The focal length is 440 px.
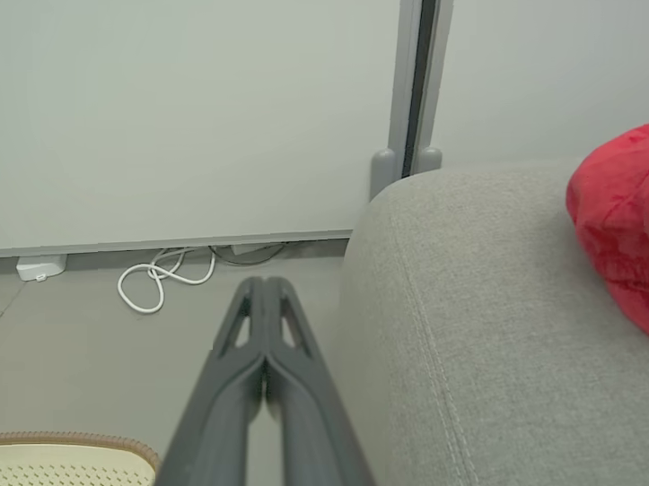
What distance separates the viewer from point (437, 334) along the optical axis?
0.293 metres

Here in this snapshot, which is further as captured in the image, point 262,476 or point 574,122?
point 574,122

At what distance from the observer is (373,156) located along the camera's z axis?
2.553 ft

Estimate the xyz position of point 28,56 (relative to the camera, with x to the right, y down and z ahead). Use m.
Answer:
(-0.452, -0.289, 0.623)

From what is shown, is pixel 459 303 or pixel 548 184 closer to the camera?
pixel 459 303

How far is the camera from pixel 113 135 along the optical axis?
0.709 m

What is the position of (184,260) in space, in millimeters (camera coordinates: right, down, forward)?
(-301, 36, 908)

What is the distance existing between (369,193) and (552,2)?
1.242 feet

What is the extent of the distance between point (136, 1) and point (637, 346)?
688 mm

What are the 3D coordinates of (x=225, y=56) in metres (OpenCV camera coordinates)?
(-0.150, -0.283, 0.659)

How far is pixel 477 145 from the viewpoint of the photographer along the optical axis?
0.784 meters

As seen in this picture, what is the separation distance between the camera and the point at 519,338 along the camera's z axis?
0.270m

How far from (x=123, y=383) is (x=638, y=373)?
65.4cm

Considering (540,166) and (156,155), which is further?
(156,155)

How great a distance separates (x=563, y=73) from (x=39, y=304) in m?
1.003

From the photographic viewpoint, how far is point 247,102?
702 mm

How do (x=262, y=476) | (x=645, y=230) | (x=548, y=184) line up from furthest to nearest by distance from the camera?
(x=262, y=476) > (x=548, y=184) > (x=645, y=230)

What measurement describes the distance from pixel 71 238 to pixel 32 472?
509 mm

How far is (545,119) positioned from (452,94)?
16.4 cm

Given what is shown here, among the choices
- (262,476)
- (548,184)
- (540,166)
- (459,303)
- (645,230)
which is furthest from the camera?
(262,476)

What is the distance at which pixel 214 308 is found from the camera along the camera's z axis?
79.3 cm

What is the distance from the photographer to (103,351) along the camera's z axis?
702 millimetres

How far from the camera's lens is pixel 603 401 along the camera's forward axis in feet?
0.757
